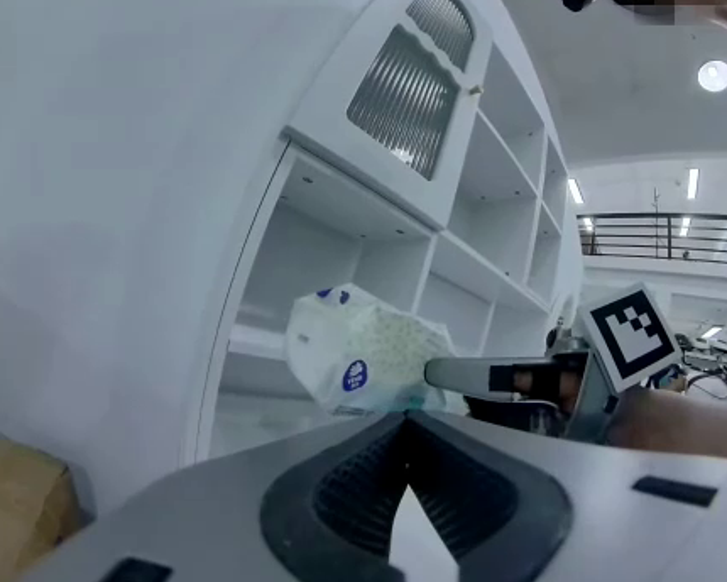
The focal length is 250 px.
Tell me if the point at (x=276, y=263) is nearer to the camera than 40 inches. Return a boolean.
True
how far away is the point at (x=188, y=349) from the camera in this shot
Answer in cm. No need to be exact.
26 centimetres.
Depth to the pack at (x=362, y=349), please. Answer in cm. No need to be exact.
18 centimetres.
